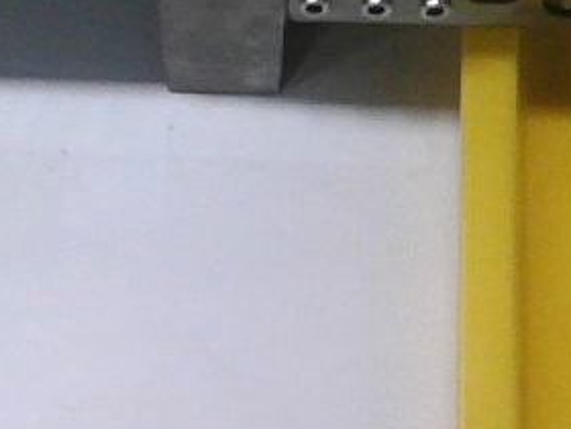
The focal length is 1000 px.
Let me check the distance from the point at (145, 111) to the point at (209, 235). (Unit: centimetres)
4.4 cm
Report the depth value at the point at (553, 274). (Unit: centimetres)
28.9 cm
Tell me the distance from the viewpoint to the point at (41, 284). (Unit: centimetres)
28.2 cm
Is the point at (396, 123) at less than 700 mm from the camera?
Yep
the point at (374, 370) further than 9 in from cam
Yep
